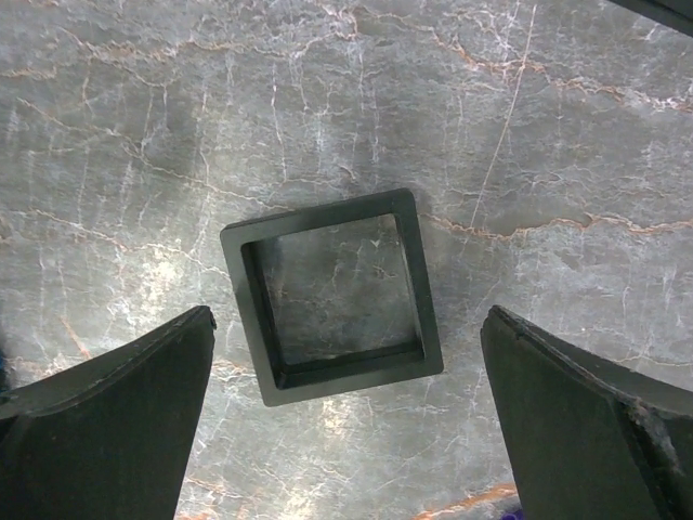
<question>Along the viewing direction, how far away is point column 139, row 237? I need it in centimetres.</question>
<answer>18.7</answer>
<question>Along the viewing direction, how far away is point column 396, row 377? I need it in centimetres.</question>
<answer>18.5</answer>
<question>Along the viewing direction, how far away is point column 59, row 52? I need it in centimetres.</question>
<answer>17.4</answer>
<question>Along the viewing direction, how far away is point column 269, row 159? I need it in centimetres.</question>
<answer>17.9</answer>
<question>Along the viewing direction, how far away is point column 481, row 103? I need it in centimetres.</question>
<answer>17.3</answer>
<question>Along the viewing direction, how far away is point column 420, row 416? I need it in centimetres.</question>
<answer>19.9</answer>
